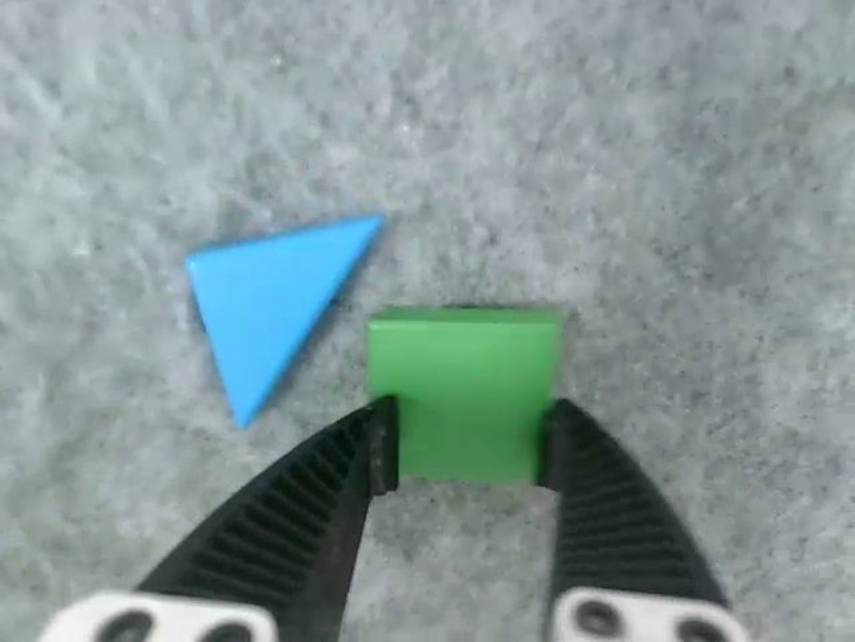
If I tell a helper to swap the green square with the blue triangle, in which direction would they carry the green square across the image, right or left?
Left.
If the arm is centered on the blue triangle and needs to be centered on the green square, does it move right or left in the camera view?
Right.
